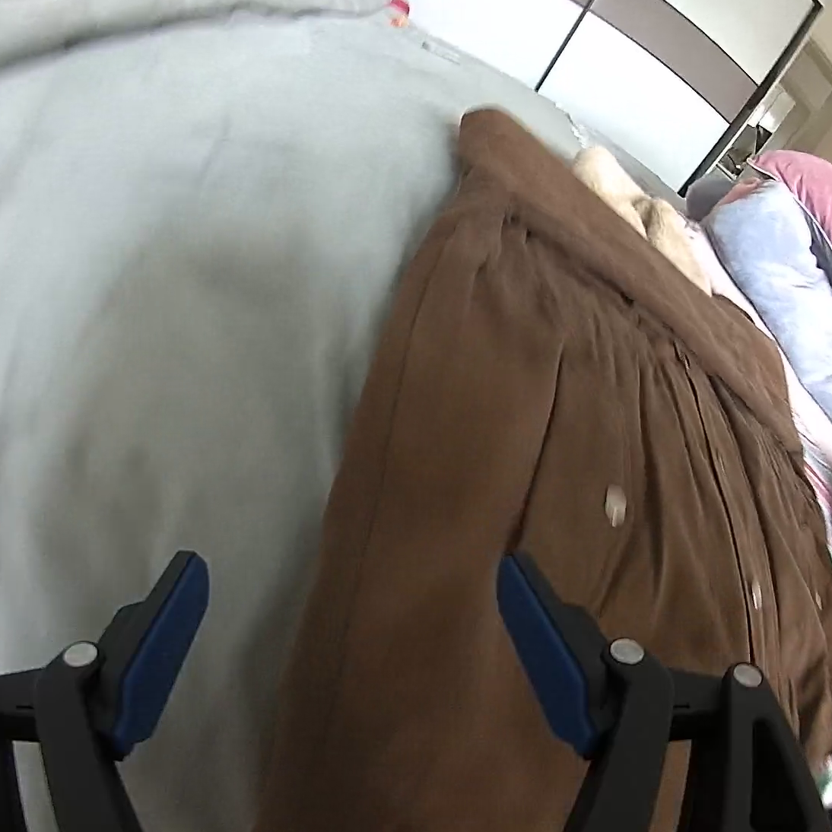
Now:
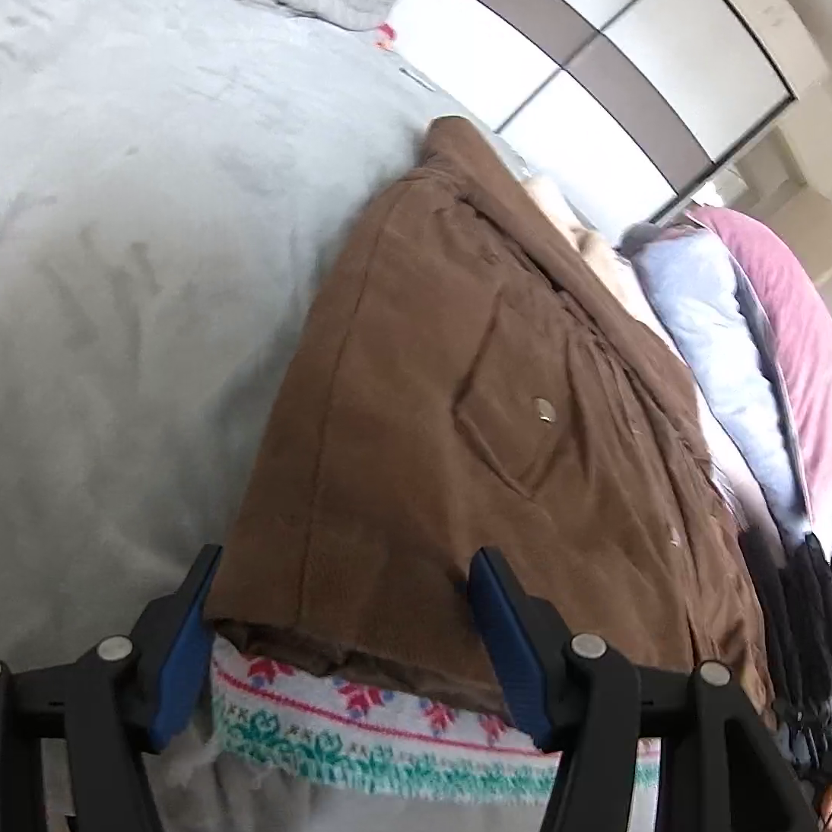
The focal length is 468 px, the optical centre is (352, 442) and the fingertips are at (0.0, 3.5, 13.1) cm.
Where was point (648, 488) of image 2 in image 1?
[729, 546]
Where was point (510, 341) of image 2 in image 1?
[578, 431]
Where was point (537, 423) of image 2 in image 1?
[605, 533]
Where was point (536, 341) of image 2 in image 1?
[607, 403]
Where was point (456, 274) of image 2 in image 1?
[507, 368]
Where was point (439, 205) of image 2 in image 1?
[480, 260]
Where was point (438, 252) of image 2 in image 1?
[482, 341]
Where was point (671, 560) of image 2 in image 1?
[748, 629]
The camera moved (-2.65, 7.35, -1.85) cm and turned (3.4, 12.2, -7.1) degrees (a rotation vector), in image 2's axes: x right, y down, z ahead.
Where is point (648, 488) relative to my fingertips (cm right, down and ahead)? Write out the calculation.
In image 1: (729, 546)
Lens distortion: too large to triangulate
Estimated depth ≈ 25.9 cm
Right of the camera ≈ 19.2 cm
Down from the camera ≈ 3.0 cm
Offset = (right, down, depth) - fingertips = (19.2, 3.0, 25.9) - (0.0, 3.5, 13.1) = (19.2, -0.5, 12.8) cm
Would closing now pinch that exact spot? no
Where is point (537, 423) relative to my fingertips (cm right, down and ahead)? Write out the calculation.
In image 1: (605, 533)
Lens distortion: too large to triangulate
Estimated depth ≈ 20.9 cm
Right of the camera ≈ 8.7 cm
Down from the camera ≈ -0.9 cm
Offset = (right, down, depth) - fingertips = (8.7, -0.9, 20.9) - (0.0, 3.5, 13.1) = (8.7, -4.4, 7.8) cm
Would closing now pinch that exact spot? no
